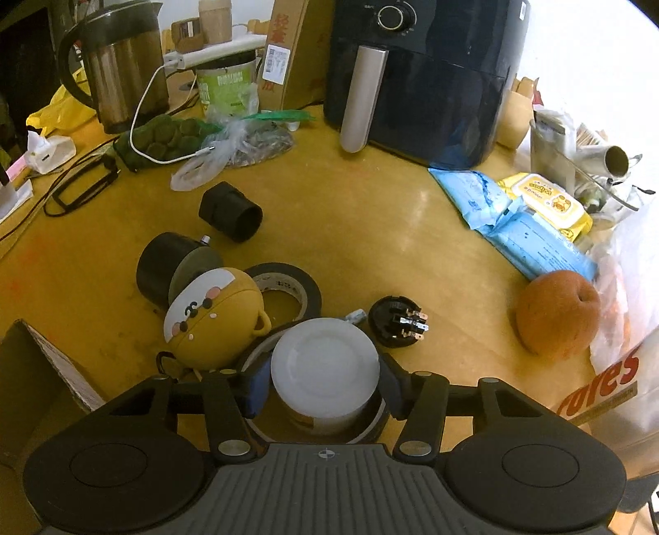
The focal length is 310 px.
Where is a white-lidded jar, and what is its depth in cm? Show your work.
Location: (325, 364)
Endpoints: (281, 398), (375, 348)
Apparent size = sqrt((375 - 281)**2 + (398 - 348)**2) = 106 px
Actual size ~ 5.1 cm
Depth = focal length * actual size / apparent size = 310 * 5.1 / 106 = 14.9 cm
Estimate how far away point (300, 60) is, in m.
0.364
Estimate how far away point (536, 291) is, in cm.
21.0
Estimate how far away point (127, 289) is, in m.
0.240
